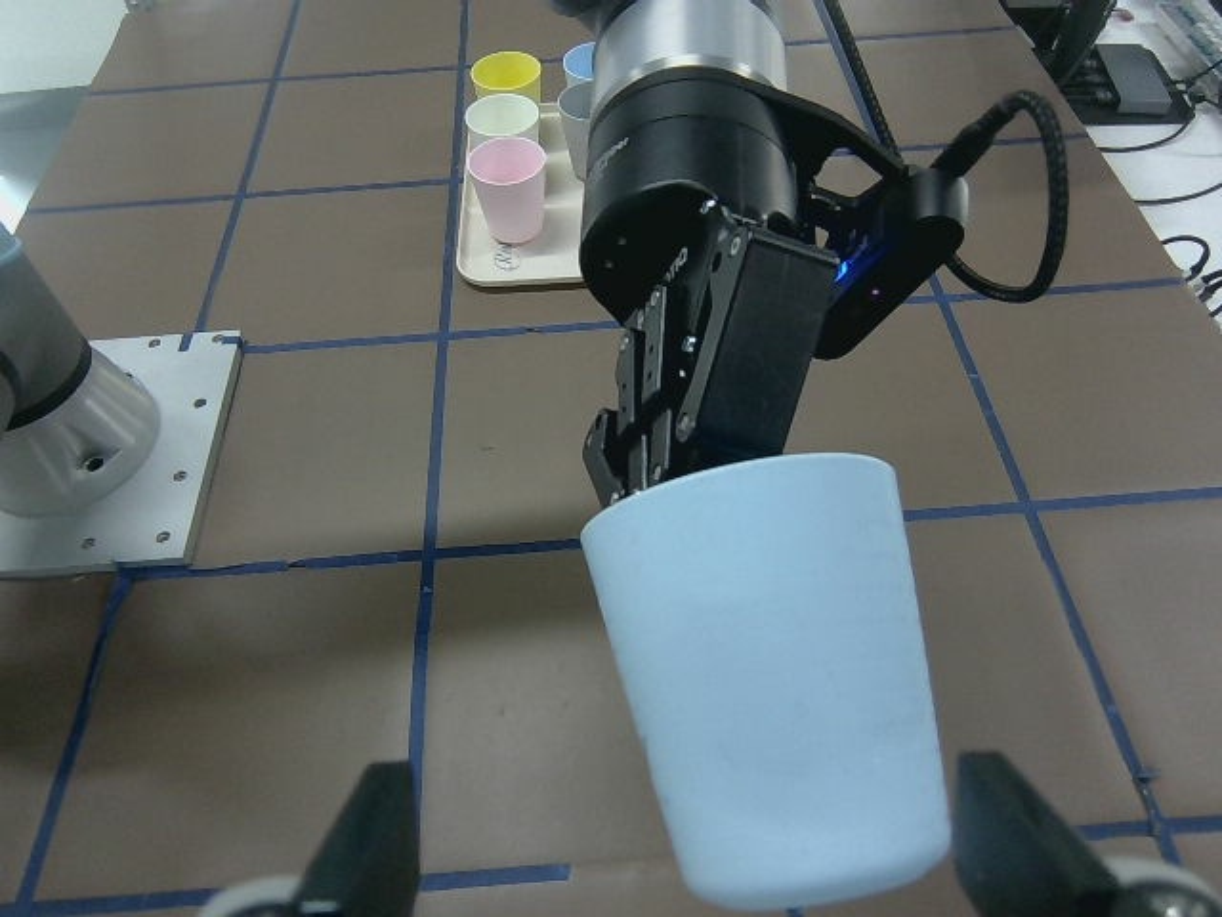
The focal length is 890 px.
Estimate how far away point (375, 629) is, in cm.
66.7
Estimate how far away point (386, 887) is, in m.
0.128
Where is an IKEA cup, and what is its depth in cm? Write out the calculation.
Position in the image: (506, 71)
Edge pixels: (472, 72), (538, 78)
Apparent span = √((538 − 472)² + (78 − 72)²) = 66 px
True span ≈ 7.6 cm
Depth = focal length × true span / apparent span = 890 × 7.6 / 66 = 102.5 cm
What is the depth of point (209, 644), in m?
0.664
